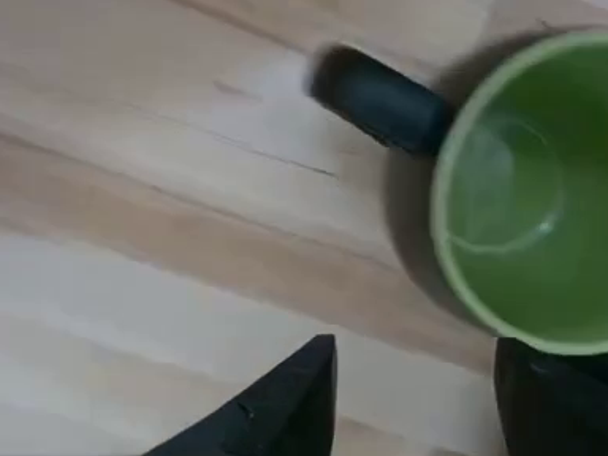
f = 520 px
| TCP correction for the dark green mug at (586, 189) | 88 millimetres right / 7 millimetres up |
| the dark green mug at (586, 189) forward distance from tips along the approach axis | 139 millimetres |
